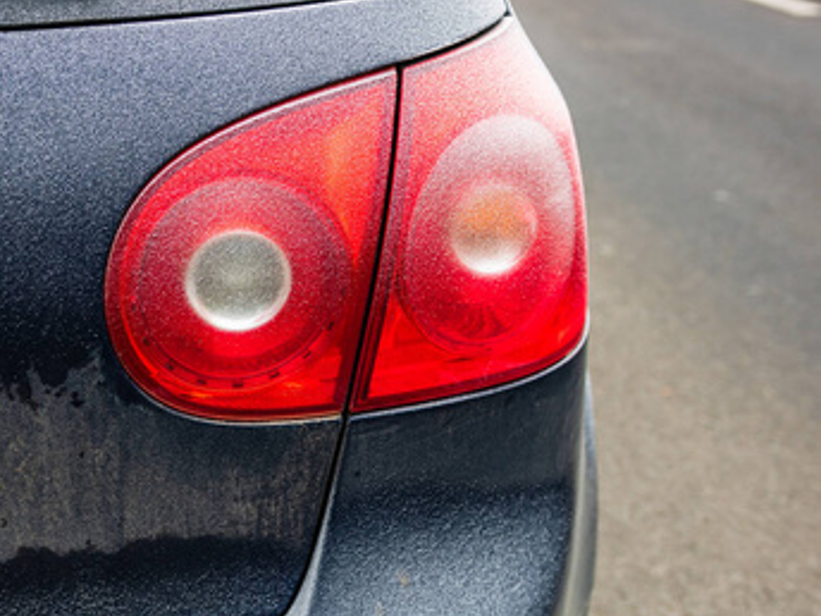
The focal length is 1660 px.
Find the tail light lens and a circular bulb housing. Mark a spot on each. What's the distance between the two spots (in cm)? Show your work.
Tail light lens: at (311, 232), depth ~ 113.9 cm
Circular bulb housing: at (237, 280), depth ~ 113.5 cm
Difference across the image ~ 6.0 cm
Depth difference = 113.9 - 113.5 = 0.4 cm
Total distance = sqrt(difference across the image**2 + depth difference**2) = sqrt(6.0**2 + 0.4**2) = 6.0 cm
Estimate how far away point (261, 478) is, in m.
1.18
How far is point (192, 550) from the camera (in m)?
1.19
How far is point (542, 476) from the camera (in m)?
1.27
